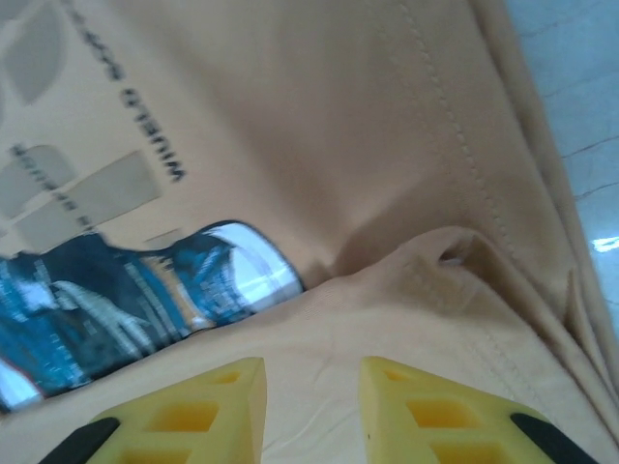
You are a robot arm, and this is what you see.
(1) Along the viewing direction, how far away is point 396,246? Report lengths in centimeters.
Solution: From where the picture was taken, point 396,246 is about 10.8 cm away.
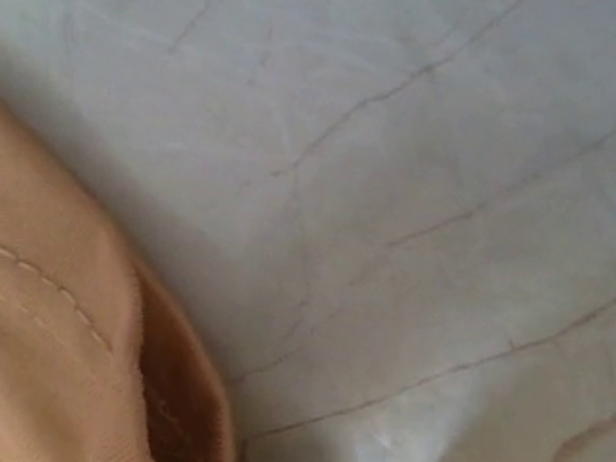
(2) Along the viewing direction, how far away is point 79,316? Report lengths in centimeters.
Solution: From where the picture was taken, point 79,316 is about 8.7 cm away.
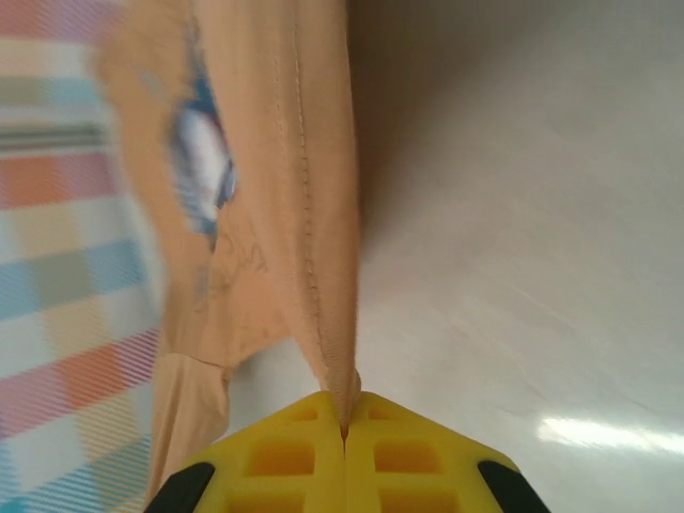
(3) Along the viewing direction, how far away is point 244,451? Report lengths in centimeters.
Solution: From where the picture was taken, point 244,451 is about 6.7 cm away.
